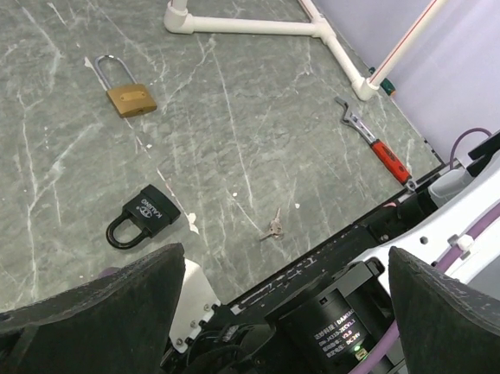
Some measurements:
If the black padlock were pushed toward the left edge of the photo, would it get horizontally farther from the small silver key at (272, 225)?
Answer: Yes.
If you're looking at the black padlock in the image and want to look at the small silver key at (272, 225) next, which way do you shift your gaze, right or left?
Answer: Right.
